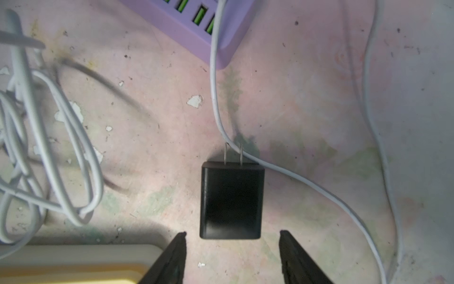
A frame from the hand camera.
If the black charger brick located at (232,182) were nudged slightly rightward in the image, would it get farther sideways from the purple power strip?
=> yes
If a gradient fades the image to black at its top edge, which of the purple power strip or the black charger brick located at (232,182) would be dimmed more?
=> the purple power strip
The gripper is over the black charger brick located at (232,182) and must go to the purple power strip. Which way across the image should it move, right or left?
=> left
